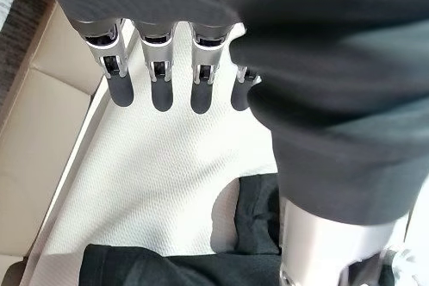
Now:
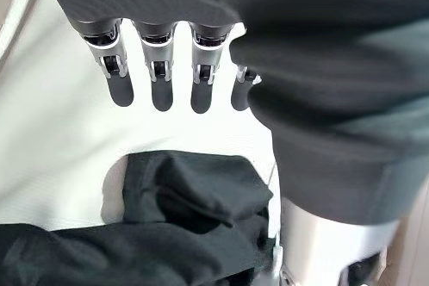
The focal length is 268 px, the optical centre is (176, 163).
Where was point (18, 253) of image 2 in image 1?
[136, 279]
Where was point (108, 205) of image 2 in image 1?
[217, 232]
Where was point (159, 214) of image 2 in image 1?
[272, 244]
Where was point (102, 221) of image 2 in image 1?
[212, 250]
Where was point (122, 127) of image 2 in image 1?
[232, 148]
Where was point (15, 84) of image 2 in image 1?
[125, 109]
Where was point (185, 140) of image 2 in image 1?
hidden
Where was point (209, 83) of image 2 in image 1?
on the gripper
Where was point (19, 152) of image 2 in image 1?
[130, 175]
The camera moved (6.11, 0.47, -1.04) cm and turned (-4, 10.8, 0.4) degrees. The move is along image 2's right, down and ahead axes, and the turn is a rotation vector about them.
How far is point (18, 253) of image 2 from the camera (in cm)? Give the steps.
In image 1: (136, 279)
Lens distortion: small
Without the rotation = (136, 279) rotated by (4, -10.8, -0.4) degrees = (85, 263)
Disparity in x = 85 − 18 = 67 px
Pixels from centre = 85 − 176 = -91 px
Depth = (focal length × move right − pixels from centre × move ahead) / disparity = (268 × 6.11 − (-91) × (-1.04)) / 67 = (1637.48 − 94.64) / 67 = 1542.84 / 67 = 23.0 cm
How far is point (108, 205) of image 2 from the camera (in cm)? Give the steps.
In image 1: (217, 232)
Lens distortion: small
Without the rotation = (217, 232) rotated by (4, -10.8, -0.4) degrees = (166, 212)
Disparity in x = 166 − 108 = 58 px
Pixels from centre = 166 − 176 = -10 px
Depth = (focal length × move right − pixels from centre × move ahead) / disparity = (268 × 6.11 − (-10) × (-1.04)) / 58 = (1637.48 − 10.4) / 58 = 1627.08 / 58 = 28.1 cm
